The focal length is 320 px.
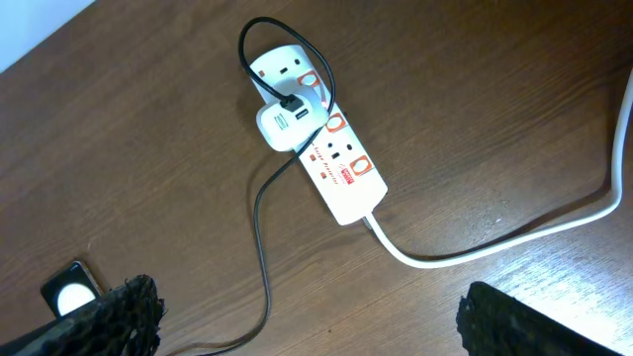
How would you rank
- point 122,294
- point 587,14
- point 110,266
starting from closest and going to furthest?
point 122,294 < point 587,14 < point 110,266

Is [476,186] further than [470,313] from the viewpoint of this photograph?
Yes

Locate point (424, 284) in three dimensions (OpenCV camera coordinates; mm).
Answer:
(126, 122, 364)

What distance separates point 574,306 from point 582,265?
0.045m

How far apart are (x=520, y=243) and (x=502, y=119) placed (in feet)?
0.456

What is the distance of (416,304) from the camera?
1.198 feet

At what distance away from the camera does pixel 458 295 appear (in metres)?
0.361

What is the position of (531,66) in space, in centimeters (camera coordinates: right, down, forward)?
(23.8, -12.1, 34.7)

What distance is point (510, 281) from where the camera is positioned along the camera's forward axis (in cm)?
35.4

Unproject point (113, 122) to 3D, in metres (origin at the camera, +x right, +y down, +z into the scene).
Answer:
(-0.252, -0.069, 0.401)

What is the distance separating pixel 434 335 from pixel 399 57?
319mm

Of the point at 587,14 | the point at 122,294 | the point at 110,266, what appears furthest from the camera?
the point at 110,266

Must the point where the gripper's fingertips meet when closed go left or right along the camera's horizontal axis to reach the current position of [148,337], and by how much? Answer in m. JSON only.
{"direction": "left", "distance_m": 0.046}

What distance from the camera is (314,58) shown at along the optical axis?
1.227ft

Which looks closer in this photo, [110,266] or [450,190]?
[450,190]

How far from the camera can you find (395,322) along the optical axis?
36.8 cm

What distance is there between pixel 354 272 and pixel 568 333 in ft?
1.046

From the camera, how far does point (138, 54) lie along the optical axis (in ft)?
1.300

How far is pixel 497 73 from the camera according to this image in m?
0.351

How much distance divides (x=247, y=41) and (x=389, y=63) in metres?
0.169

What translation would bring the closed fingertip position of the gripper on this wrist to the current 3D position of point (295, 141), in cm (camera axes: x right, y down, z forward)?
(-1.8, -7.0, 23.0)

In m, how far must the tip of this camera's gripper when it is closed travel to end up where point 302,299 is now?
0.304

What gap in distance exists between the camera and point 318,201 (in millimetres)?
375

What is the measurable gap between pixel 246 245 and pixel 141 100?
0.222 m

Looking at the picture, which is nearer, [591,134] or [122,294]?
[122,294]

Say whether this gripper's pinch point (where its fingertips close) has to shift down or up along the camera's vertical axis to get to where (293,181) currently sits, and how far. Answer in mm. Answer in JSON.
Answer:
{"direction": "up", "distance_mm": 30}

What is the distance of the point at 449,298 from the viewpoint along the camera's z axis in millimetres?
362
